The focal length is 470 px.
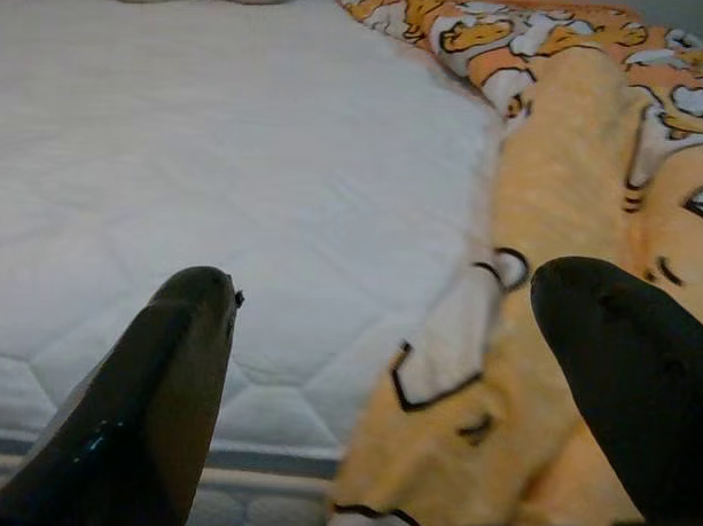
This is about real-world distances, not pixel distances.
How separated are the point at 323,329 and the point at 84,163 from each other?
33.4 centimetres

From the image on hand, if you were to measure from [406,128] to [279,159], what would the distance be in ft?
0.588

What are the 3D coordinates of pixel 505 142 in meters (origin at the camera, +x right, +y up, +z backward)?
(0.158, 0.124, -0.478)

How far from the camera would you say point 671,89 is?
665mm

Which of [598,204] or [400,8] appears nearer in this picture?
[598,204]

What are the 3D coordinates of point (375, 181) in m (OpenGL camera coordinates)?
(0.025, 0.084, -0.485)

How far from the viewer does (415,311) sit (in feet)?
1.172

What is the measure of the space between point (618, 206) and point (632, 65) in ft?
1.718

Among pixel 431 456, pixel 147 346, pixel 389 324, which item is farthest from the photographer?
pixel 389 324

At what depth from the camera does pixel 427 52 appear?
2.847 feet

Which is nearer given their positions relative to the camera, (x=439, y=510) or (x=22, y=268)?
(x=439, y=510)

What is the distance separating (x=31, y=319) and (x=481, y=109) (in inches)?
23.04

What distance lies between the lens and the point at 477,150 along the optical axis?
0.556m

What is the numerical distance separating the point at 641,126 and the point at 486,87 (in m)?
0.236

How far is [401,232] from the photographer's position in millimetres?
419

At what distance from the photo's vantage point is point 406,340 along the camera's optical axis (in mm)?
338

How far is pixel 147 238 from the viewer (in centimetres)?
39.5

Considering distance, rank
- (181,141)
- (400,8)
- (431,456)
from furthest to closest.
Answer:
(400,8) > (181,141) > (431,456)

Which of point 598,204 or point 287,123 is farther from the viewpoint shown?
point 287,123

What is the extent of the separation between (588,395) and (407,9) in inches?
38.82

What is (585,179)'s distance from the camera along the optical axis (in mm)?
398

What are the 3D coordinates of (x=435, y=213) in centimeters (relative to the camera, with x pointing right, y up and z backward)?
(7.9, 4.7, -44.5)

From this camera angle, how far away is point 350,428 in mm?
323
